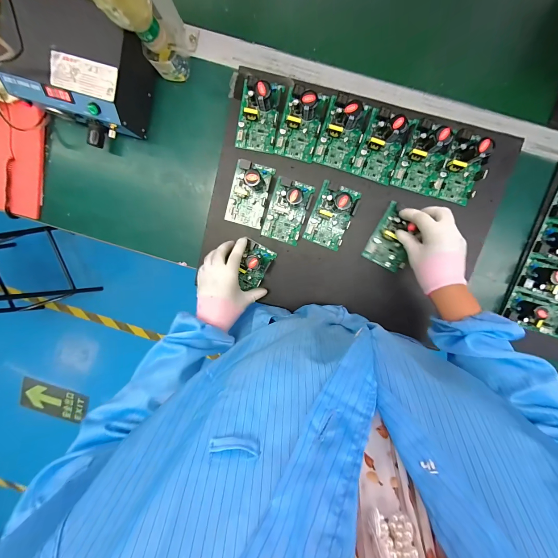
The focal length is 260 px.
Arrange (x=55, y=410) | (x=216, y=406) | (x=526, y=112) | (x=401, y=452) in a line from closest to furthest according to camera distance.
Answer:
(x=401, y=452), (x=216, y=406), (x=526, y=112), (x=55, y=410)

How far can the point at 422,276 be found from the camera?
390mm

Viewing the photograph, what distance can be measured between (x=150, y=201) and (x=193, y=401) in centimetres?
47.9

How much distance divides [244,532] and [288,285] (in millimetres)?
393

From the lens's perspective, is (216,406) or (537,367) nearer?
(216,406)

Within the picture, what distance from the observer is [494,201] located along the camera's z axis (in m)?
0.456

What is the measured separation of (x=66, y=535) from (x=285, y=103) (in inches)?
21.61

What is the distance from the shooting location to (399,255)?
1.546 ft

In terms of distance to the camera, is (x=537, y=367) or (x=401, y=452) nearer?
(x=401, y=452)

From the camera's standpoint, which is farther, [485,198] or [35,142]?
[35,142]

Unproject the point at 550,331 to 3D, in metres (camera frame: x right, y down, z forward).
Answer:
(0.558, 0.107, 0.533)

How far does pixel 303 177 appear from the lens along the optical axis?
1.546ft

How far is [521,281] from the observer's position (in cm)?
51.4

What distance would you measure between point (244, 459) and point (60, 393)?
1.800 m

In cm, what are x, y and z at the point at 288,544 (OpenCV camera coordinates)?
(0.5, 12.7, 12.4)

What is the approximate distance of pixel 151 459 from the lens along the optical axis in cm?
16.8

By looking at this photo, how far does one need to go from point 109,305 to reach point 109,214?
1015 mm

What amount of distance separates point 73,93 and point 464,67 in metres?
0.826

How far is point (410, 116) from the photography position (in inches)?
16.89

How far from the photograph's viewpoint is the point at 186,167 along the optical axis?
1.752ft

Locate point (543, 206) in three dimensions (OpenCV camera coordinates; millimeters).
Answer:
(509, -138, 498)

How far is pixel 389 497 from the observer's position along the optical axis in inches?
5.98

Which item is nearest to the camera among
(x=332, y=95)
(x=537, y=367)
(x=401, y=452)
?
(x=401, y=452)
